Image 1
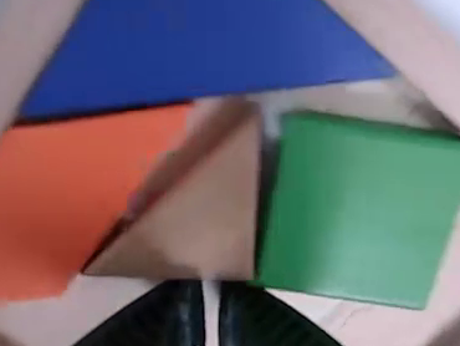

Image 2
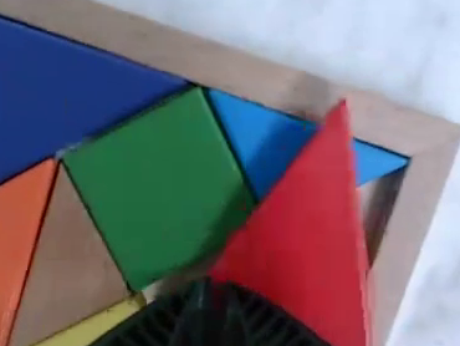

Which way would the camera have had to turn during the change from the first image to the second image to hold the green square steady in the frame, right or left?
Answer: Left
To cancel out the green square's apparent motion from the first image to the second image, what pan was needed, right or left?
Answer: Left
